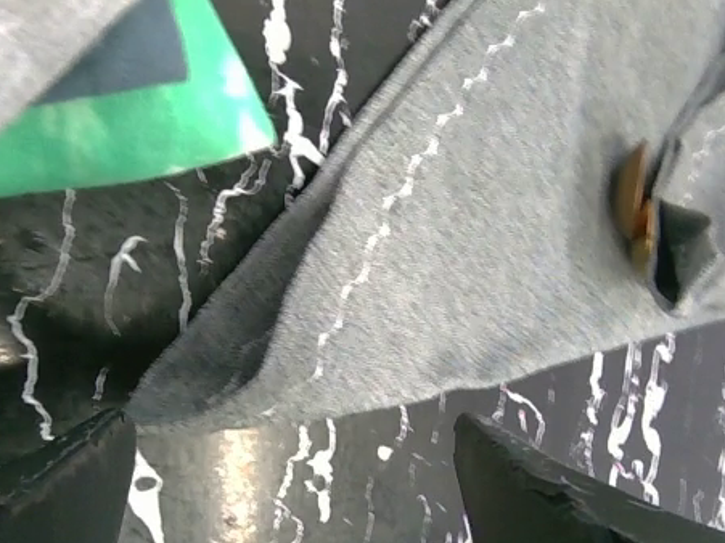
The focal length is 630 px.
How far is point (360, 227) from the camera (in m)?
0.206
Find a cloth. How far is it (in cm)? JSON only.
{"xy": [462, 191], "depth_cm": 25.1}
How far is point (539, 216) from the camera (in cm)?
28.4
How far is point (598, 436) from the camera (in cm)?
34.4
